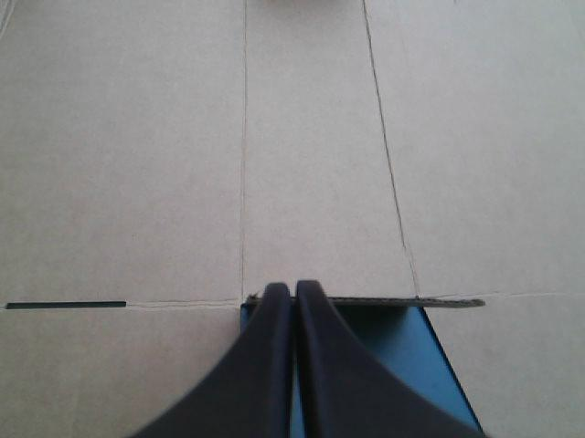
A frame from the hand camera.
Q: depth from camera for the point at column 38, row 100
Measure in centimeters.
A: 28.3 centimeters
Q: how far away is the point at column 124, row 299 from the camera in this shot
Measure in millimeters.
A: 236 millimeters
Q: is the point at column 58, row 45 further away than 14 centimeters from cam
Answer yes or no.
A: yes
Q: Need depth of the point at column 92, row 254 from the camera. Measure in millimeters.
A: 245 millimeters
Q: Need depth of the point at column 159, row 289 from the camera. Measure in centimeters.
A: 23.9 centimeters
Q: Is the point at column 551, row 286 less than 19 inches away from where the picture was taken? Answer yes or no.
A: yes
